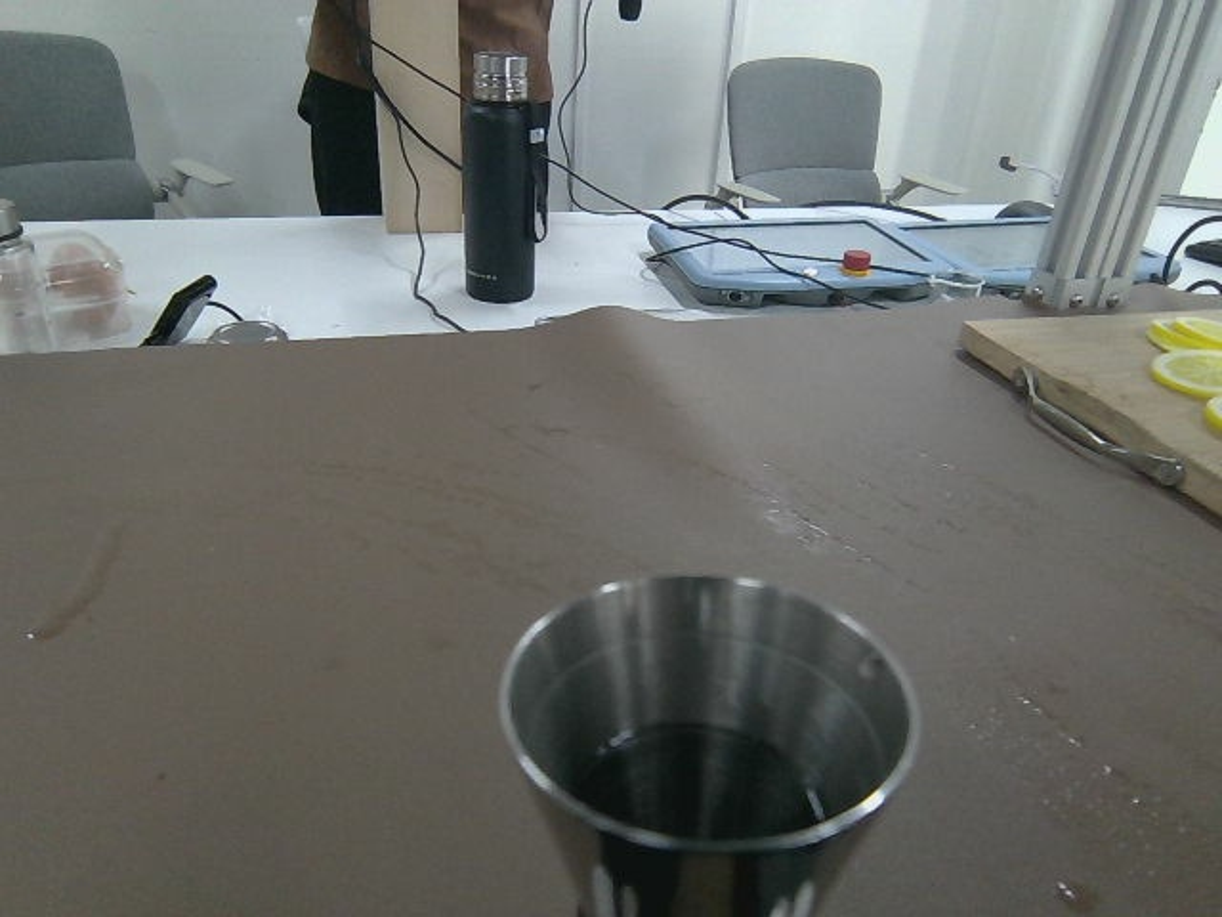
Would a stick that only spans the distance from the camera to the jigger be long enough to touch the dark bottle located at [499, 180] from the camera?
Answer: No
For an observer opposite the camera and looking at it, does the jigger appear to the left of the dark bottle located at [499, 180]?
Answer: Yes
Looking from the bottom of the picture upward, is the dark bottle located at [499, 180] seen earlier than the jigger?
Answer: No
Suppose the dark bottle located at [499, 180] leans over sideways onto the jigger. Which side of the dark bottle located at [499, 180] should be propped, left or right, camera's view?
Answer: Right
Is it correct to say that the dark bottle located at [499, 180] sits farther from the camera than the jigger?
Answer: Yes
